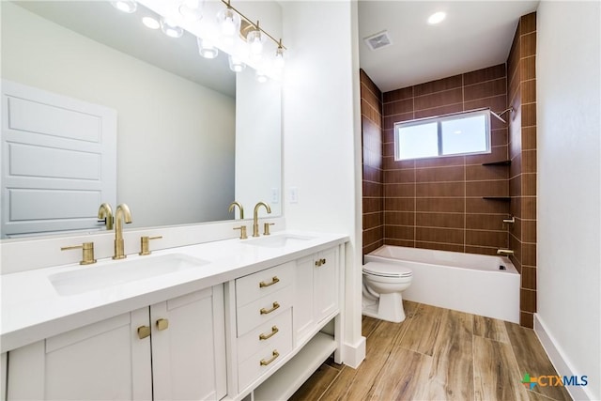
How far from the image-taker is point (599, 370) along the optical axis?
3.55 feet

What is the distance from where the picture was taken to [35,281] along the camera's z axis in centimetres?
76

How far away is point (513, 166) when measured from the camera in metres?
2.47

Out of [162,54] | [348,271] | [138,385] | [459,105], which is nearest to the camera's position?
[138,385]

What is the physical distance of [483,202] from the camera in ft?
9.37

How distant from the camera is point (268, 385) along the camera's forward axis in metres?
1.23

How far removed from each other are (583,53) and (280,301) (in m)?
1.95

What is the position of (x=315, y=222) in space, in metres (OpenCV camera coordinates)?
(0.11, 0.15, 1.74)

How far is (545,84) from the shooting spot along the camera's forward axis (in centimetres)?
177

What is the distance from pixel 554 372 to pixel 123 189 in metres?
2.59

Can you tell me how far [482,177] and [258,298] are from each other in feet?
9.91

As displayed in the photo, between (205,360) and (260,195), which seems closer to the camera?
(205,360)

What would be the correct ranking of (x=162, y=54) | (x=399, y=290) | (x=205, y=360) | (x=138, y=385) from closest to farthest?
(x=138, y=385), (x=205, y=360), (x=162, y=54), (x=399, y=290)

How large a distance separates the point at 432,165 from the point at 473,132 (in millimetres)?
573

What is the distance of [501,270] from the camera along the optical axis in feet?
7.49

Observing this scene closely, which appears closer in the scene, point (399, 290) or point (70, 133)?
point (70, 133)

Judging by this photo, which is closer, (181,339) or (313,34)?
(181,339)

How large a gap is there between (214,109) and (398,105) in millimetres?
2710

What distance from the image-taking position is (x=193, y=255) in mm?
1088

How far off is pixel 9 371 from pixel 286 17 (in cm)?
234

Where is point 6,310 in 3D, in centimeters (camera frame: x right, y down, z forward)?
(-66, 25, 55)

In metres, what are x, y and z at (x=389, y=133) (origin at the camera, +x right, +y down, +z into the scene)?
(1.22, -0.92, 3.39)

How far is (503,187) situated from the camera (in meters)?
2.74
